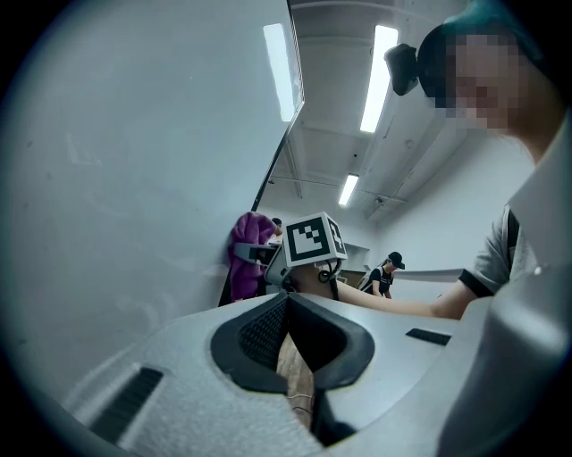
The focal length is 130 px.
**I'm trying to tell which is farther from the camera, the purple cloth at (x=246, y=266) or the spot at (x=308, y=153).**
the spot at (x=308, y=153)

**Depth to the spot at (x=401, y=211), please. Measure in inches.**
102.3 in

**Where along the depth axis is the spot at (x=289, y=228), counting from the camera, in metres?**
0.191 m

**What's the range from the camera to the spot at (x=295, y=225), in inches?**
7.4 in

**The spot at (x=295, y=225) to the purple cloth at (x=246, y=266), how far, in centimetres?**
12.1 cm

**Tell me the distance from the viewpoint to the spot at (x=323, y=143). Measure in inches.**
94.3 in

